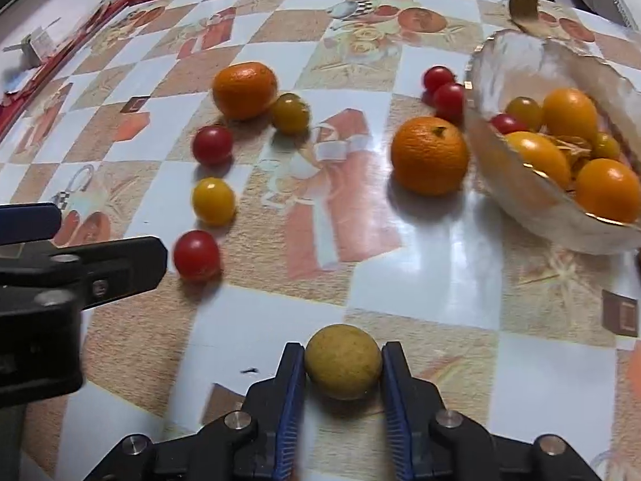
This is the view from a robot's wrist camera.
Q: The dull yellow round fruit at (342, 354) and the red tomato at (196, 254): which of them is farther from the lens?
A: The red tomato.
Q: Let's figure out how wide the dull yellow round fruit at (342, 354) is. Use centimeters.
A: ~2.5 cm.
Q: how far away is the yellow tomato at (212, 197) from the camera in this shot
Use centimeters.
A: ~14.9 cm.
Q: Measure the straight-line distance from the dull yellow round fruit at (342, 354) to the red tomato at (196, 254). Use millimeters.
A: ~74 mm.
